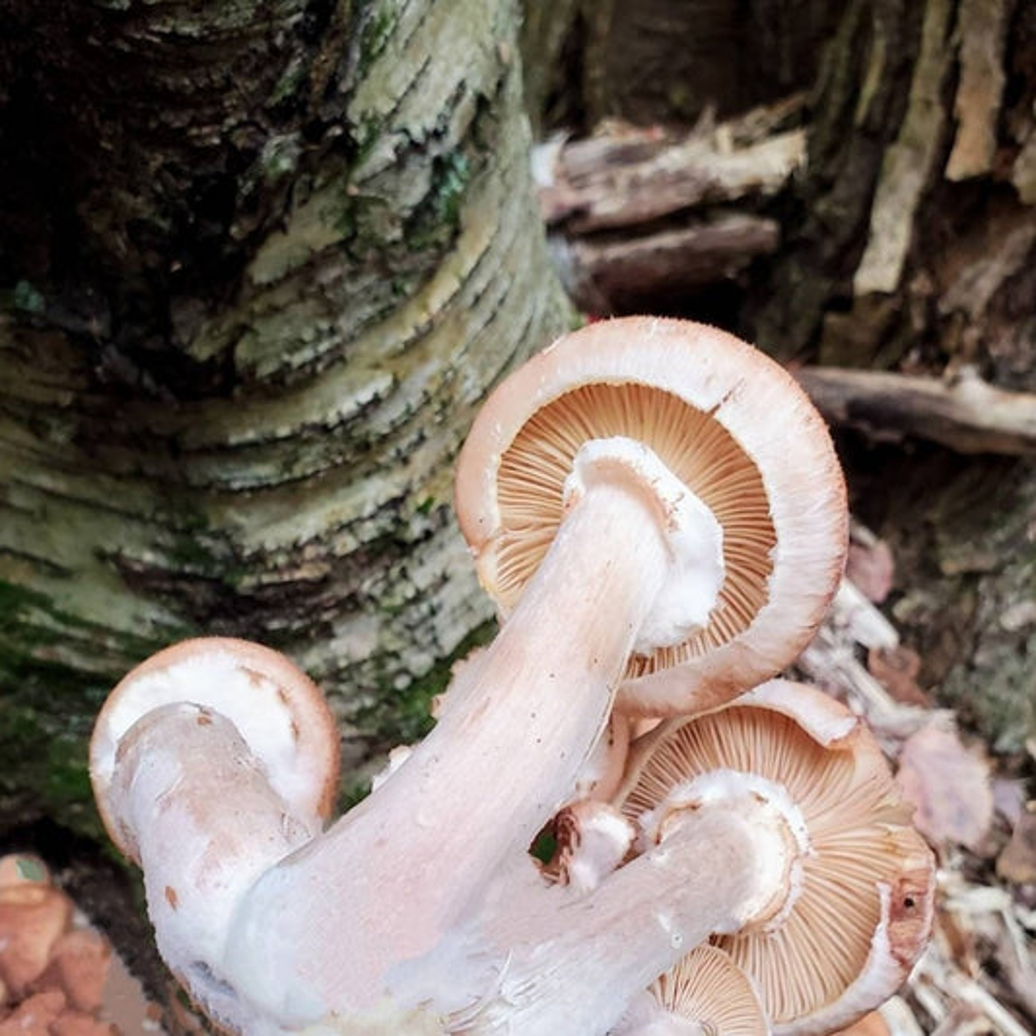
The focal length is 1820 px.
Along the viewing direction, how far away is the white mushroom stem at pixel (490,743), in mm?
271 millimeters.
Say the depth of the mushroom at pixel (514,722). Report lengths in mm.
273 millimeters.
Am I right that the spot at (172,842) is closer to the camera than the spot at (764,799), or not?
Yes.
Determine the distance from the mushroom cap at pixel (708,453) to the white mushroom stem at pixel (490,743). Report lengths in mm.
57 millimeters.
the spot at (687,854) vs the spot at (352,718), which is further away
The spot at (352,718).
how far is it the mushroom at pixel (514,722) to the spot at (687,854)
Report lengths in mm.
42 millimeters.
how far the spot at (352,718) from the spot at (764,799)
Report lengths in mm.
100 millimeters.
